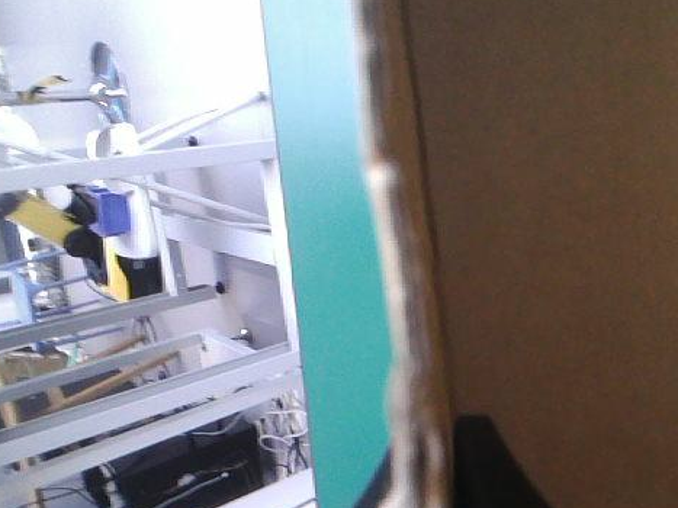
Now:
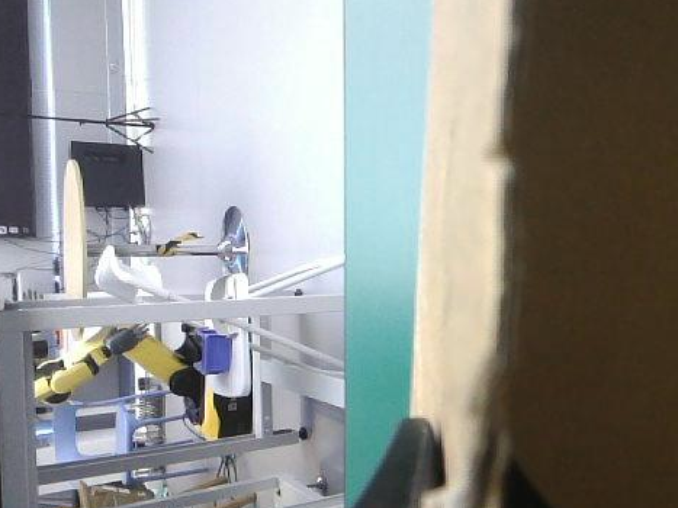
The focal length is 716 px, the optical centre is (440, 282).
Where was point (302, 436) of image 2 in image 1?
[220, 290]
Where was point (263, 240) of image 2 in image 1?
[141, 80]
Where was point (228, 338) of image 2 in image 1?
[124, 197]
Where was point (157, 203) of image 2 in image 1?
[6, 40]
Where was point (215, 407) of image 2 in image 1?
[120, 268]
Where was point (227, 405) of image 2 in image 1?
[132, 264]
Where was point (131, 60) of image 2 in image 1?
out of view
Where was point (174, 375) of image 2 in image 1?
[68, 236]
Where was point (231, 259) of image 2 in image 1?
[108, 104]
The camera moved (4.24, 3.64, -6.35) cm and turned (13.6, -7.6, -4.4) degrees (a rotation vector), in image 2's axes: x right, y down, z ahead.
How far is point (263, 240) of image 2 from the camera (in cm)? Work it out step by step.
Same point in image 1: (141, 80)
Lens distortion: small
Without the rotation = (141, 80) rotated by (-13.6, 7.6, 4.4) degrees = (265, 243)
Disparity in y = 243 − 240 = 3 px, too small to triangulate
Depth ≈ 384.9 cm
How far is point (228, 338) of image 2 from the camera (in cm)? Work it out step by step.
Same point in image 1: (124, 197)
Lens distortion: small
Without the rotation = (124, 197) rotated by (-13.6, 7.6, 4.4) degrees = (233, 348)
Disparity in y = 348 − 338 = 10 px
Pixels from centre = 348 − 282 = 66 px
Depth = (focal length × move down − pixels from centre × move ahead) / disparity = (716 × 3.64 − 66 × (-6.35)) / 10 = (2606.24 − (-419.1)) / 10 = 3025.34 / 10 = 302.5 cm
